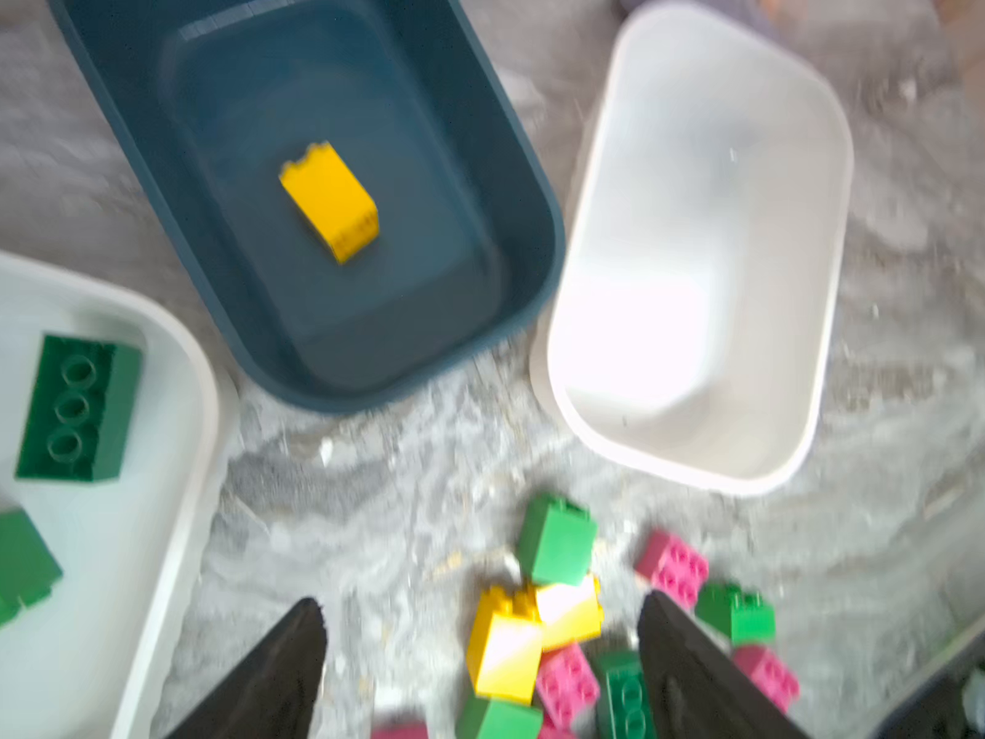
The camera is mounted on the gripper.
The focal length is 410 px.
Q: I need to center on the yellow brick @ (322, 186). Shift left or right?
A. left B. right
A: A. left
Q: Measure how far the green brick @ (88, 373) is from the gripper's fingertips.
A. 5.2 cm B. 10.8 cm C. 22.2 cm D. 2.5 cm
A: C. 22.2 cm
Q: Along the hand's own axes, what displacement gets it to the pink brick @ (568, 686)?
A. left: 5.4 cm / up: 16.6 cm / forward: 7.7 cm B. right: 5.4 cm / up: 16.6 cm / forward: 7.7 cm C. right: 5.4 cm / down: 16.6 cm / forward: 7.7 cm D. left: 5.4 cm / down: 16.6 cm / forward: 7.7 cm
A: C. right: 5.4 cm / down: 16.6 cm / forward: 7.7 cm
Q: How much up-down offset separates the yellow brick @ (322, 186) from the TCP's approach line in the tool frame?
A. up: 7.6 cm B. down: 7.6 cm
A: A. up: 7.6 cm
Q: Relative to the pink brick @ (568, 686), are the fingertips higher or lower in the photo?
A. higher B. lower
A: A. higher
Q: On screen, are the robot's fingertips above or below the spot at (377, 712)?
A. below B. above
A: B. above
